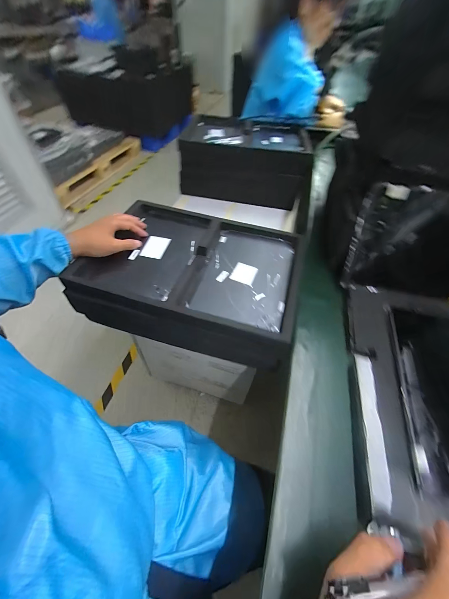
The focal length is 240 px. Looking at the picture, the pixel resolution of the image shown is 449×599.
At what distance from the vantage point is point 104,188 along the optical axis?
196.4 centimetres

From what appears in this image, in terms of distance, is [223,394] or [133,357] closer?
[223,394]

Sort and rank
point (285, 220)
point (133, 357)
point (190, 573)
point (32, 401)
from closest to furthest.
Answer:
point (32, 401) → point (190, 573) → point (285, 220) → point (133, 357)

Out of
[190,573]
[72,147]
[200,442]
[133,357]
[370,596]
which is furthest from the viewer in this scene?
[72,147]

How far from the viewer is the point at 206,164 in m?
0.842

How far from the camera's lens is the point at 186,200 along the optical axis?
941 mm

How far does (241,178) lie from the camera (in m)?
0.858

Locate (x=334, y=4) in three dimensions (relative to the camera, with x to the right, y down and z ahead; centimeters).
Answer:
(39.4, -105.1, 85.9)

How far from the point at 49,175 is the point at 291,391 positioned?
206.9 cm

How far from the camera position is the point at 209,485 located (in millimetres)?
419

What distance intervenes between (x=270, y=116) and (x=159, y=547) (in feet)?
4.222

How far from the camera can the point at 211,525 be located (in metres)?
0.384

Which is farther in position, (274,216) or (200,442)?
(274,216)

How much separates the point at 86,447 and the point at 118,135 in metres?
2.329

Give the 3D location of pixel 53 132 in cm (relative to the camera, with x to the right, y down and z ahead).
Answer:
(-112.0, -109.2, 157.6)

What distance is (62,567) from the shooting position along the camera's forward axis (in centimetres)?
21.7

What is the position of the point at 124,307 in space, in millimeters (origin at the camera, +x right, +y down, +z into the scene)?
(-185, 15, 446)

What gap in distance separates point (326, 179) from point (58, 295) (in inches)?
53.65

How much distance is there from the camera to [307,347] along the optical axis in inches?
15.60

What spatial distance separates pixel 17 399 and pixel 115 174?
2.220m

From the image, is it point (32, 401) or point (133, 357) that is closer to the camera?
point (32, 401)

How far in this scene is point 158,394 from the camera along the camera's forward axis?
1.083m
